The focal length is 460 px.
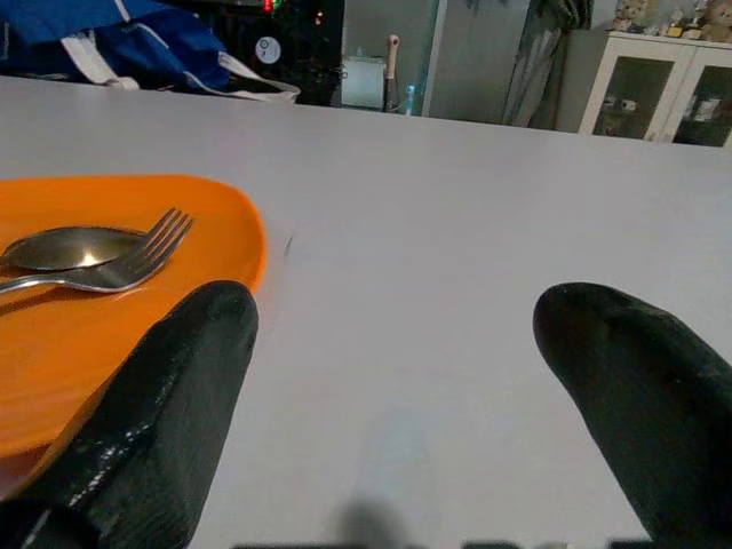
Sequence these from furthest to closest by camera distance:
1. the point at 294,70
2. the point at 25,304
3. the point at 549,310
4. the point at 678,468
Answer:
the point at 294,70 > the point at 25,304 > the point at 549,310 > the point at 678,468

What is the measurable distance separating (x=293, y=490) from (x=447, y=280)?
5.68 inches

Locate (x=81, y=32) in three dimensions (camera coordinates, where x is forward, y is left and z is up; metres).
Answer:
(0.672, 0.412, 0.343)

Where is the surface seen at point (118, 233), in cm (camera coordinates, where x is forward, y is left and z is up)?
(23.4, 12.5, 1.8)

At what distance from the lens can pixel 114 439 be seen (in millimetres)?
56

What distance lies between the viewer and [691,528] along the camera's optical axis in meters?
0.07

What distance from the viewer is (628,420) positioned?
0.250ft

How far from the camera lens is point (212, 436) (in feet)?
0.26

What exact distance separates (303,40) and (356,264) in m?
0.81

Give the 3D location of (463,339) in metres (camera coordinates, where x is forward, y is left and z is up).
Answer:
(0.206, -0.043, -0.031)

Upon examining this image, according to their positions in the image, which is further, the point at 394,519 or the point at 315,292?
the point at 315,292

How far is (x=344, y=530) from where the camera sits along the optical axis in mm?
126

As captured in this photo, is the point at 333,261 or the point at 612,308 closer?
the point at 612,308

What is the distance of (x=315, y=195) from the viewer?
0.34 m

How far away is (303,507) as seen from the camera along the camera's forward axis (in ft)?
0.43

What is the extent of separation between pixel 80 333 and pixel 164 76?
2.187 feet

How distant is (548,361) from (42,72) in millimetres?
844

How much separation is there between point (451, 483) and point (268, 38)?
90.2cm

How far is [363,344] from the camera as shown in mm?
196

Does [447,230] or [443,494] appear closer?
[443,494]

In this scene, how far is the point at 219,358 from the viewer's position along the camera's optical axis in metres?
0.08

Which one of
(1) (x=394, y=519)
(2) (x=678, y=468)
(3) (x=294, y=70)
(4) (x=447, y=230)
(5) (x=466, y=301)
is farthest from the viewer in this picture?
(3) (x=294, y=70)

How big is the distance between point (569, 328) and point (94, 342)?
0.17 meters
